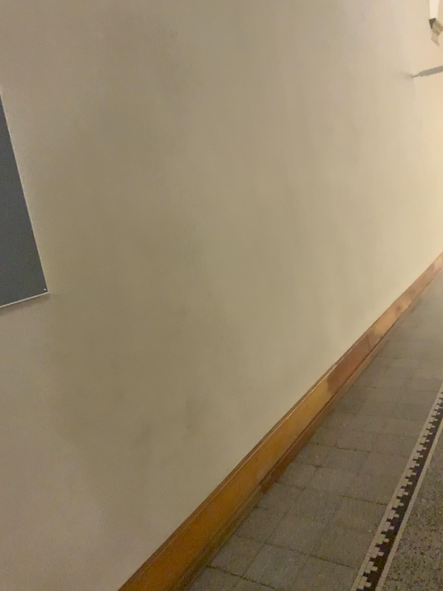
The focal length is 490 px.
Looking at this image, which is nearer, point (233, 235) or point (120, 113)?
point (120, 113)

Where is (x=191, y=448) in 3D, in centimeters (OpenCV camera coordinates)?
(-12, 66, 202)

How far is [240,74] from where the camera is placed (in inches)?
95.4

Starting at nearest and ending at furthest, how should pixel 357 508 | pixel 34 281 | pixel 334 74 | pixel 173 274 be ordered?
1. pixel 34 281
2. pixel 173 274
3. pixel 357 508
4. pixel 334 74

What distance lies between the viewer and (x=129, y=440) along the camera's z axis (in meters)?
1.71

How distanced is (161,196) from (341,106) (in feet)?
7.52

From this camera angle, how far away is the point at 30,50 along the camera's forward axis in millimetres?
1438

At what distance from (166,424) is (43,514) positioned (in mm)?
575

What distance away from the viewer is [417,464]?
2.38m

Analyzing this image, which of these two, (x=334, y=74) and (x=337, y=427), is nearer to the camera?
(x=337, y=427)

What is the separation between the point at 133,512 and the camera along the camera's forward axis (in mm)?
1716

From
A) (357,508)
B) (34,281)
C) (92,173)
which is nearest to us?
(34,281)

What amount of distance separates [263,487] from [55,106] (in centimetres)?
189

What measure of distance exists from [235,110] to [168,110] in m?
0.53

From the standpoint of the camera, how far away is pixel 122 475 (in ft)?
5.50

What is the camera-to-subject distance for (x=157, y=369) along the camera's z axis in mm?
1851

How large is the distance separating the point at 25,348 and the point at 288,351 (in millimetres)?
1667

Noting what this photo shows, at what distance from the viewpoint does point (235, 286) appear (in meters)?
2.34

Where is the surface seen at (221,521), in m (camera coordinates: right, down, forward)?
(0.00, 1.00, 2.10)

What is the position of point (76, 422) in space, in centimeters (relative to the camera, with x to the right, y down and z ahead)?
(-45, 42, 152)

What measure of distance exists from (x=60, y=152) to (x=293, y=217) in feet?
5.36

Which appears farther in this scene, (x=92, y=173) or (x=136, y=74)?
(x=136, y=74)

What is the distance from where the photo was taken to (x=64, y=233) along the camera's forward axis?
1.51 meters
